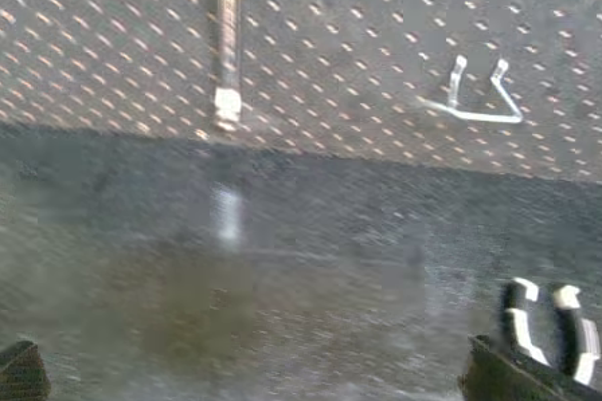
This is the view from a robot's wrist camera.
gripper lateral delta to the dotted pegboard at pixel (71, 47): 14.1 cm to the left
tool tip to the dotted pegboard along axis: 25.4 cm
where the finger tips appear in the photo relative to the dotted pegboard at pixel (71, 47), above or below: below
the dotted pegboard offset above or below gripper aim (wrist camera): 3.9 cm up
